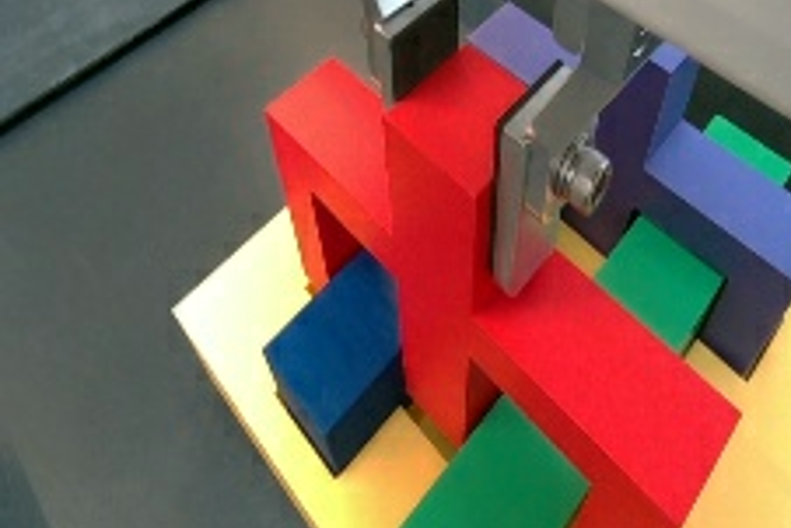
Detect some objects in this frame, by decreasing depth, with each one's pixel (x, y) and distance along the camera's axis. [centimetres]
1. green block: [670, 288], 20.6 cm
2. blue block: [337, 368], 19.6 cm

